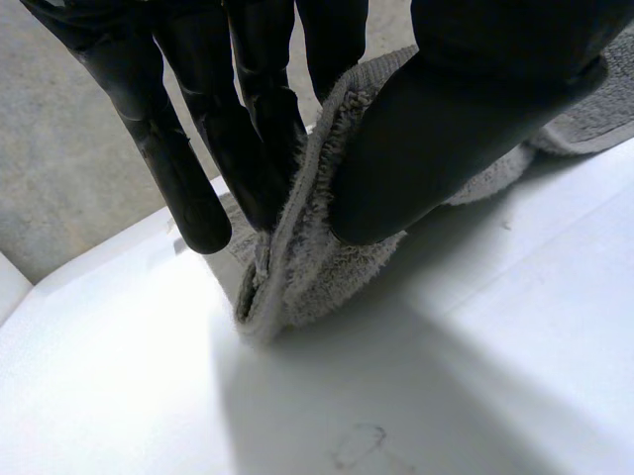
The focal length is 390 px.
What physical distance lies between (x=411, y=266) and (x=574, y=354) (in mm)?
78

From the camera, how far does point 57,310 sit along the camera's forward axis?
0.40 meters

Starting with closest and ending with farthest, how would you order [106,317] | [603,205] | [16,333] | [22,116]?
1. [603,205]
2. [106,317]
3. [16,333]
4. [22,116]

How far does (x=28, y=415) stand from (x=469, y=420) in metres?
0.26

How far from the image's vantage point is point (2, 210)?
21.60 inches

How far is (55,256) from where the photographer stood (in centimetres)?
58.9

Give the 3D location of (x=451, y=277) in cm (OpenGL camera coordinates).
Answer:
(5.6, -1.5, -16.2)

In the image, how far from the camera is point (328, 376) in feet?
0.48

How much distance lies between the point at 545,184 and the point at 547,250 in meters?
0.05

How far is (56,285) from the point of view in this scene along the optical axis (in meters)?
0.50

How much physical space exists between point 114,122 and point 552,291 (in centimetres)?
60.3

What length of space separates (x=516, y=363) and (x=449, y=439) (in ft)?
0.10

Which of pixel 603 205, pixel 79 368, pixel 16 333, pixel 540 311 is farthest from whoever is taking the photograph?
pixel 16 333

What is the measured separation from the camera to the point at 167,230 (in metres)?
0.47

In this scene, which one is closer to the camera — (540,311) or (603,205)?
(540,311)

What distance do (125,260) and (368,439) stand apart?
1.311 ft

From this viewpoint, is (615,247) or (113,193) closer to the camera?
(615,247)

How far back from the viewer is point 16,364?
0.32 m

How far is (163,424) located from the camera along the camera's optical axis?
0.546ft

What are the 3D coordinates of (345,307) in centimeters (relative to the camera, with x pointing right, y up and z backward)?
(1.2, -3.0, -17.5)

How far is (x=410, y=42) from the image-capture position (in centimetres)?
67.8

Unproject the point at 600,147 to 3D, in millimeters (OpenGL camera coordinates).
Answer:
(142, 47, -193)

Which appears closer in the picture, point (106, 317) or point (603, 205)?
point (603, 205)
